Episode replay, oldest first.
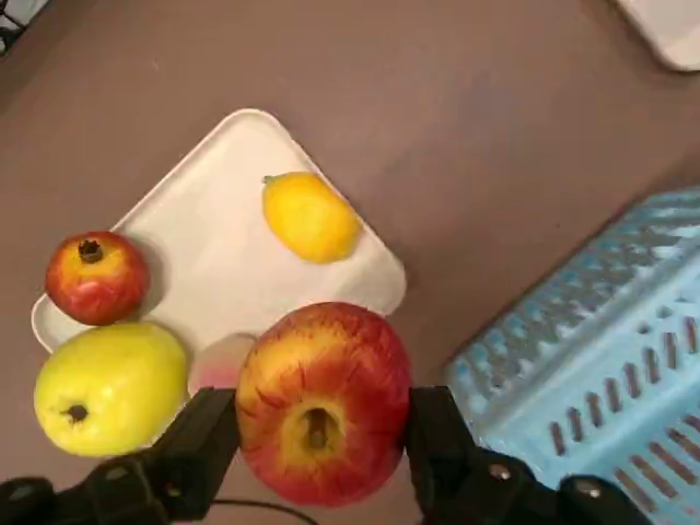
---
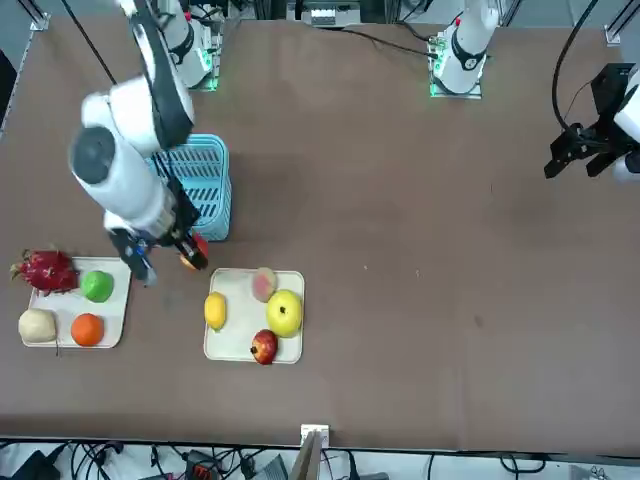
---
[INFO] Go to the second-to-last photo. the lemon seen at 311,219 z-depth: 0.321 m
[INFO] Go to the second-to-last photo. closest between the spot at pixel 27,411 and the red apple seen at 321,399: The red apple seen at 321,399
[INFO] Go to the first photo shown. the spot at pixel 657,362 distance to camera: 0.386 m
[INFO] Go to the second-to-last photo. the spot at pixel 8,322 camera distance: 0.406 m
